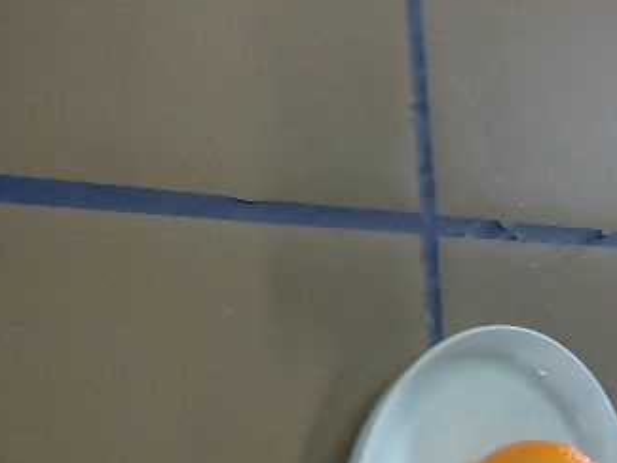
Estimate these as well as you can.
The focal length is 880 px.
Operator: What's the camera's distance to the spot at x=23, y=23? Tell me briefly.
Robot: The distance between the lens and the spot at x=23, y=23 is 336 mm.
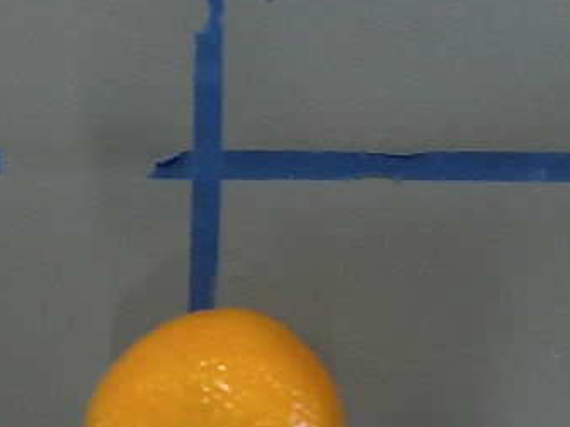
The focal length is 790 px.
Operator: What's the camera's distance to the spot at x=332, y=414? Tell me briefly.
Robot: The distance between the lens and the spot at x=332, y=414 is 235 mm.
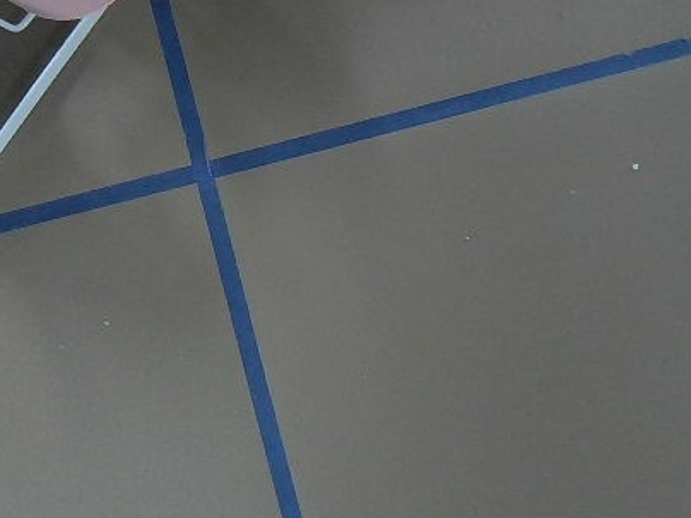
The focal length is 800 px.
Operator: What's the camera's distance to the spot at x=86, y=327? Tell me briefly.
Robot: The distance between the lens and the spot at x=86, y=327 is 405 mm.
